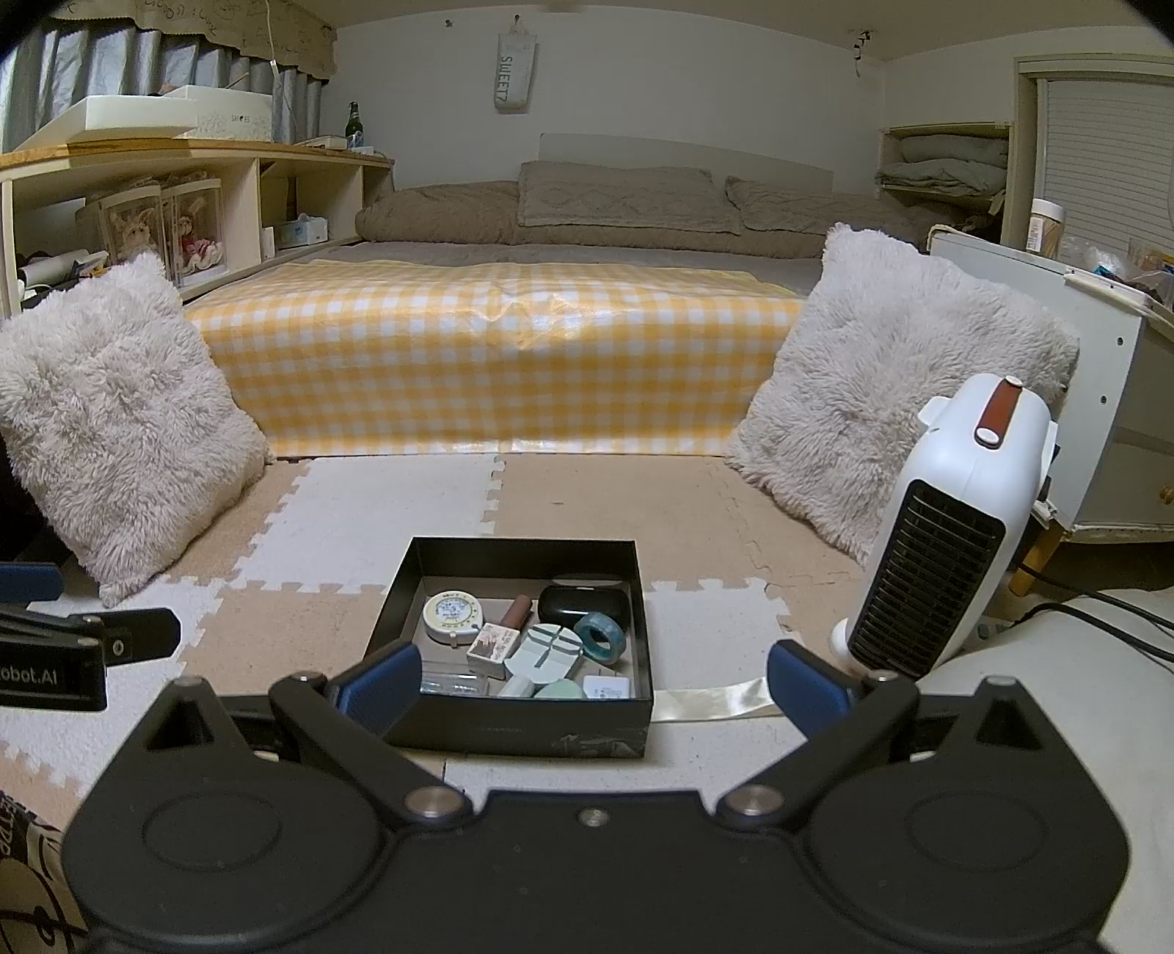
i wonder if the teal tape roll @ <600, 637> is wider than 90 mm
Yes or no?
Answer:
No
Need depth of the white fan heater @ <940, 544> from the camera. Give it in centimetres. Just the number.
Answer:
30.1
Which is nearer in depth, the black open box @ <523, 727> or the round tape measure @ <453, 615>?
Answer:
black open box
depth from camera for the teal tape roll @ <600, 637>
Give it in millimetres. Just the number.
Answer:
443
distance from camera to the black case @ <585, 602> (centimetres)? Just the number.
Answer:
46.0
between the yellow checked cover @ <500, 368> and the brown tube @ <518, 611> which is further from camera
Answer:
yellow checked cover
